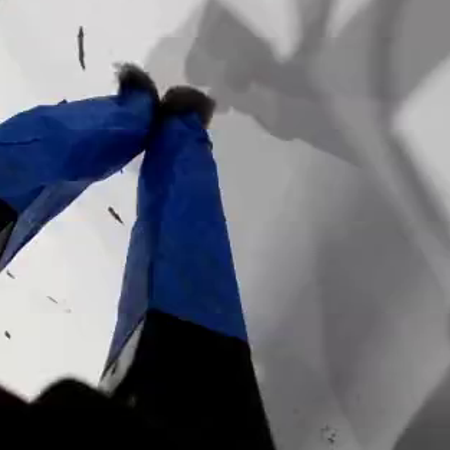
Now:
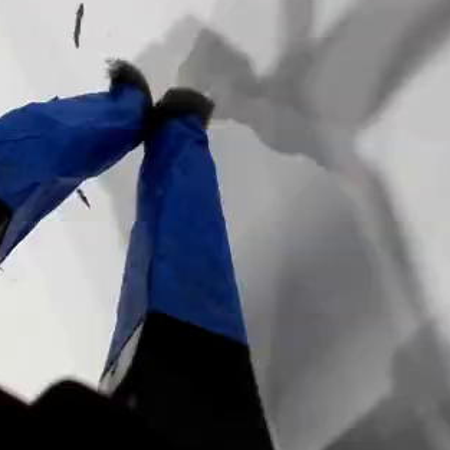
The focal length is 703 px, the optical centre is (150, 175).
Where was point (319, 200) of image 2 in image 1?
[341, 171]
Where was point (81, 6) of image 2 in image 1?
[81, 29]
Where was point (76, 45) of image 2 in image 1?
[82, 67]
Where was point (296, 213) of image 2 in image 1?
[321, 189]
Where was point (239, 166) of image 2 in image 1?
[256, 152]
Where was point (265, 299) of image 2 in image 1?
[308, 285]
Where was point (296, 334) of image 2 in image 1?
[347, 315]
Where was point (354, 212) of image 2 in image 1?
[378, 176]
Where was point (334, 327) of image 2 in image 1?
[382, 301]
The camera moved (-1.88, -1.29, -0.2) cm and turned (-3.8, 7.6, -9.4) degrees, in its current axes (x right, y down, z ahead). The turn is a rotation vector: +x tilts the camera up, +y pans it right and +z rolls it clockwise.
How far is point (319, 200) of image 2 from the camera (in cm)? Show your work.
Match in image 1: (341, 171)
Lens distortion: small
With the camera's turn undone = (341, 171) rotated by (3.8, -7.6, 9.4) degrees = (246, 148)
Shift in x = 246 − 319 = -73 px
Pixels from centre = 246 − 150 = 96 px
Depth = (focal length × move right − pixels from centre × move ahead) / shift = (703 × (-1.88) − 96 × (-0.2)) / (-73) = (-1321.64 − (-19.2)) / (-73) = -1302.44 / (-73) = 17.8 cm
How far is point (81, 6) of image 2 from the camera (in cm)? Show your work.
Match in image 1: (81, 29)
Lens distortion: small
With the camera's turn undone = (81, 29) rotated by (3.8, -7.6, 9.4) degrees = (13, -41)
Shift in x = 13 − 81 = -68 px
Pixels from centre = 13 − 150 = -137 px
Depth = (focal length × move right − pixels from centre × move ahead) / shift = (703 × (-1.88) − (-137) × (-0.2)) / (-68) = (-1321.64 − 27.4) / (-68) = -1349.04 / (-68) = 19.8 cm
